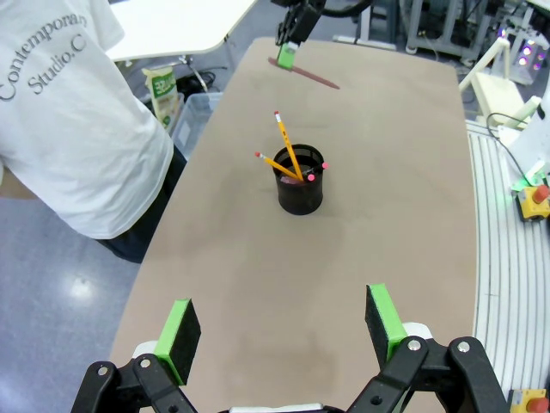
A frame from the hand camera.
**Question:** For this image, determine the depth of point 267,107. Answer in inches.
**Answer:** approx. 27.5 in

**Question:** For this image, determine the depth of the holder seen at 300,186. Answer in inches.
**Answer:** approx. 18.9 in

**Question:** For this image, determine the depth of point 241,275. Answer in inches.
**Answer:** approx. 20.5 in

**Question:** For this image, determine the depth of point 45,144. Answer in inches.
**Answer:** approx. 17.9 in

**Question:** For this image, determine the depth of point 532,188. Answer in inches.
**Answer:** approx. 24.2 in

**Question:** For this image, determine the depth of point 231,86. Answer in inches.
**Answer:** approx. 29.4 in

